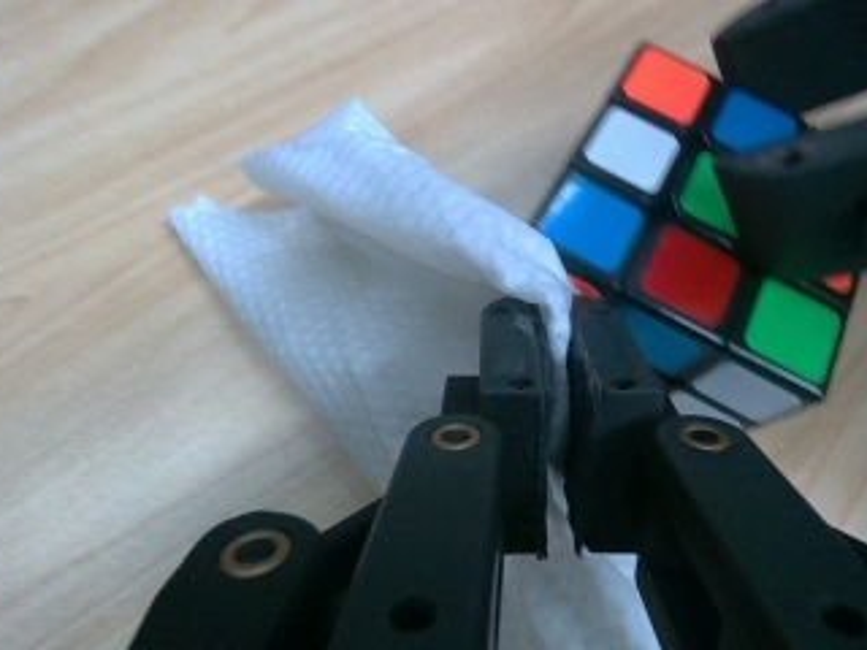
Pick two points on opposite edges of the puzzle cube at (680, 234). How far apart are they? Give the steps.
Actual size ≈ 5.3 cm
Endpoints: (565, 177), (844, 316)
Apparent size = sqrt((844 - 565)^2 + (316 - 177)^2) = 312 px
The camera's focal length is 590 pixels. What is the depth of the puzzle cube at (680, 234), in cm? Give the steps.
Depth = focal length * actual size / apparent size = 590 * 5.3 / 312 = 10.0 cm
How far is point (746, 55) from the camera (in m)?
0.113
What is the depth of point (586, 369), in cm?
7.7
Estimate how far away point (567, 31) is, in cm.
19.2
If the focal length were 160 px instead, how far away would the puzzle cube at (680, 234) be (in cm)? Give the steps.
Depth = focal length * actual size / apparent size = 160 * 5.3 / 312 = 2.7 cm
